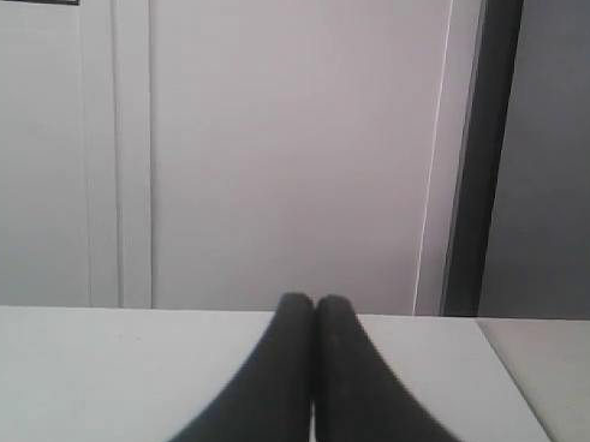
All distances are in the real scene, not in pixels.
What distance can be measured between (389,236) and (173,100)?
47.5cm

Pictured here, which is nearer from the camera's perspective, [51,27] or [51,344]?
[51,344]

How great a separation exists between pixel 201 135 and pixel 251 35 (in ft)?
0.658

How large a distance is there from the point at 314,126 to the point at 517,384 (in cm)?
58.5

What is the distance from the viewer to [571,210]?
0.986 metres

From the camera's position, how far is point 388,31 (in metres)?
1.015

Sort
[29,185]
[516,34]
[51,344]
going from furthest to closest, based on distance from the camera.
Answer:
[29,185] > [516,34] > [51,344]

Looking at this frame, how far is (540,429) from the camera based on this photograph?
0.575 metres

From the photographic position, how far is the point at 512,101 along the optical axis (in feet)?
3.237

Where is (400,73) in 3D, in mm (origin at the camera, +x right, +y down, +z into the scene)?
(189, -263, 1038)

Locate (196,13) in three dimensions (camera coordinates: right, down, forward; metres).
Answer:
(-0.170, -0.357, 1.009)

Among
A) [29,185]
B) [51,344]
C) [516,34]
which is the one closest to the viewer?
[51,344]

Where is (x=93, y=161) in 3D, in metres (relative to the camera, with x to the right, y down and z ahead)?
(-0.368, -0.109, 1.093)

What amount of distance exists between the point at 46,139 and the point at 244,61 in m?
0.384

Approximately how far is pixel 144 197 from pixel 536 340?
717 mm

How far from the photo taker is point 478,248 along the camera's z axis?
1.084 meters

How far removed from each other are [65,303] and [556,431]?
3.036 feet

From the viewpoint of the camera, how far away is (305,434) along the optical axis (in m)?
0.078

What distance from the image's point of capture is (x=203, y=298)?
1.186 m

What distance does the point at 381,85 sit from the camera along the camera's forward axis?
104.4cm

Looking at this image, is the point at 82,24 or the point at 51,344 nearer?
the point at 51,344

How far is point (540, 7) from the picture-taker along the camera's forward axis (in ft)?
3.039

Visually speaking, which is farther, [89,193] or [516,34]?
[89,193]
